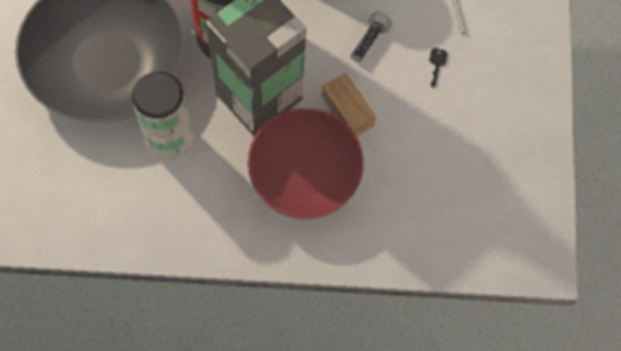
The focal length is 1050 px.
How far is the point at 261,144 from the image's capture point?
1.20 metres

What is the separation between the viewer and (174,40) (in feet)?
4.05

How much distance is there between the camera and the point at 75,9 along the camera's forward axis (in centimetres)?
125.4

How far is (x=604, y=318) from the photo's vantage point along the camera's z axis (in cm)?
211.1

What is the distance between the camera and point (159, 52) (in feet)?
4.09

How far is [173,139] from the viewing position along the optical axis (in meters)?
1.16

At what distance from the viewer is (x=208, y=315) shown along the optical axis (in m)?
2.10

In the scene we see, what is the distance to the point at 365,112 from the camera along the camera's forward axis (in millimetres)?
1208
